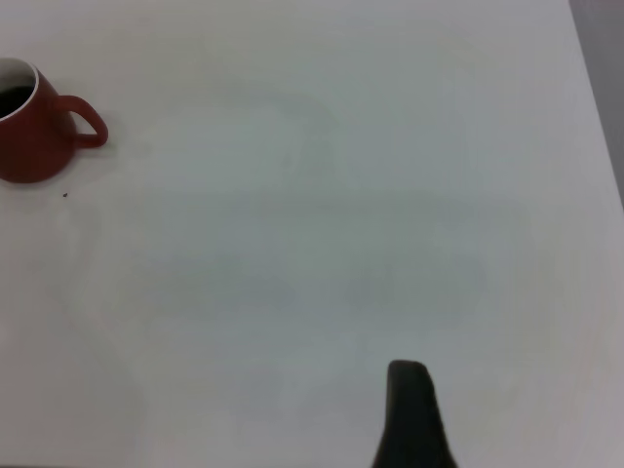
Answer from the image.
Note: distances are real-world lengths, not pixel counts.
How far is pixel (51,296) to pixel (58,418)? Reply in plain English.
About 10.8 cm apart.
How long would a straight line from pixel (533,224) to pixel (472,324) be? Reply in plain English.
Approximately 12.2 cm.
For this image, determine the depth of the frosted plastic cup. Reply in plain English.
I can't answer that: there isn't a frosted plastic cup in the photo.
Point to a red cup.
(29,146)
